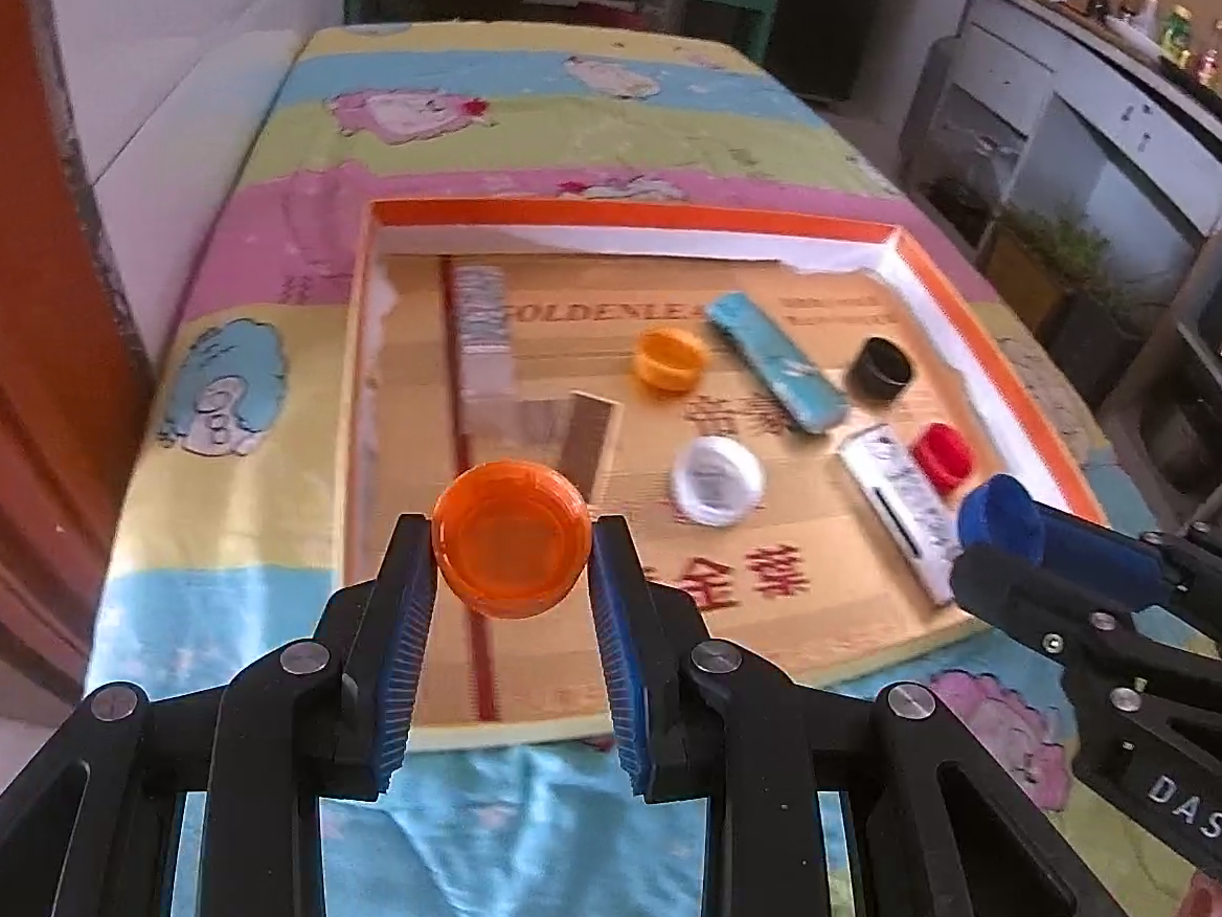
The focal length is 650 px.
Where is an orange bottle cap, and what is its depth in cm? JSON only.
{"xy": [514, 530], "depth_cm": 12.3}
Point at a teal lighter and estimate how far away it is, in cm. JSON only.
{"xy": [764, 345], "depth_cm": 26.4}
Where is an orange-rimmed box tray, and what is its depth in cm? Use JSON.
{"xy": [810, 582], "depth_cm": 19.9}
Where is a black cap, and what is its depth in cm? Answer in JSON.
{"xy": [880, 370], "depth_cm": 26.8}
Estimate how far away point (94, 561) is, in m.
0.225
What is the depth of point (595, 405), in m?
0.217
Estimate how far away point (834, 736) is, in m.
0.062
